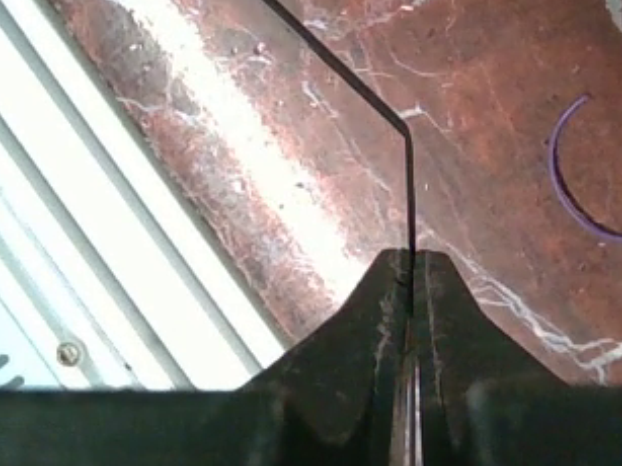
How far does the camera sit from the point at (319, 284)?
31.0 centimeters
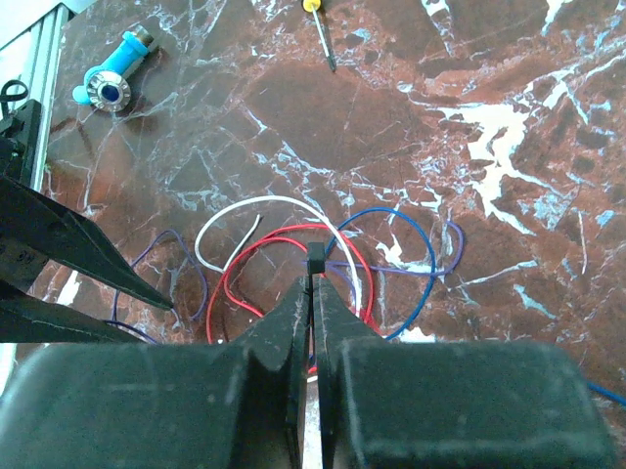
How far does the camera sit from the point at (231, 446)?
3.0 centimeters
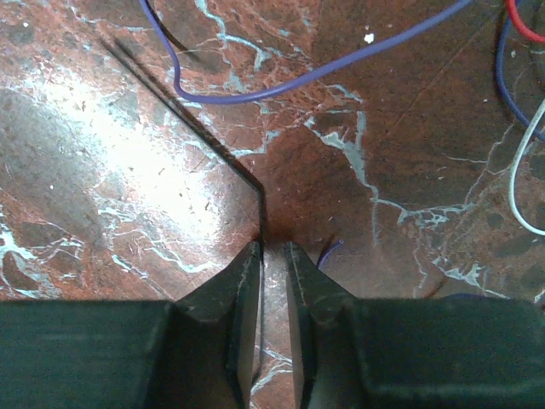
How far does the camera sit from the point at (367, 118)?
13.2 centimeters
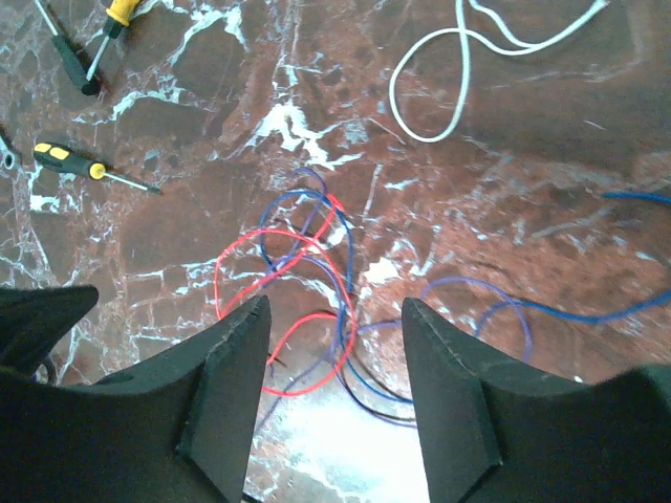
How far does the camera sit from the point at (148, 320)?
35.3 centimeters
